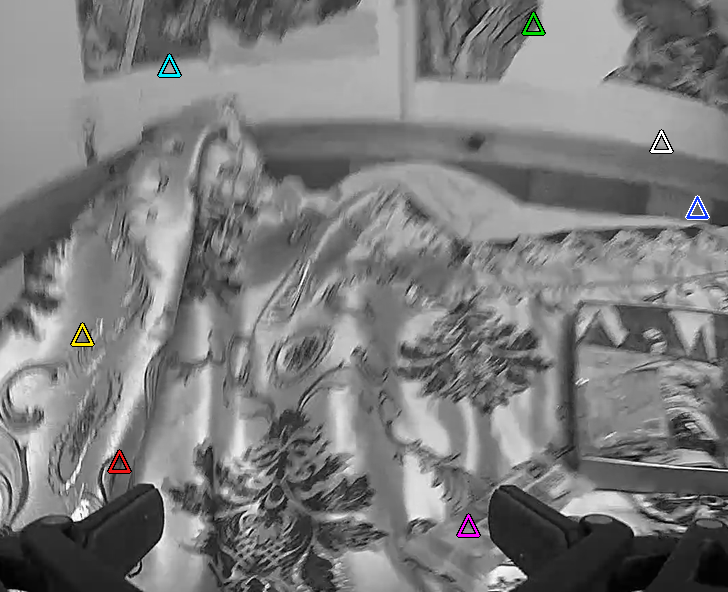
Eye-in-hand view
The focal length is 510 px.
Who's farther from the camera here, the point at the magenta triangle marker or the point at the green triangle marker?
The point at the green triangle marker.
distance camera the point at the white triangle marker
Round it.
0.69 m.
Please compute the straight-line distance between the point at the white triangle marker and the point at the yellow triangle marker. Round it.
0.83 m.
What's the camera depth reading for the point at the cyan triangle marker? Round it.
0.74 m.
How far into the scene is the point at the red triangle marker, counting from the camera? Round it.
0.25 m.
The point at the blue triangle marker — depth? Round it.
0.67 m.
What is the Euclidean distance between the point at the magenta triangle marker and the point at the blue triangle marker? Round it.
0.65 m.
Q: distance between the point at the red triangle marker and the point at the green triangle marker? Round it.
0.75 m.
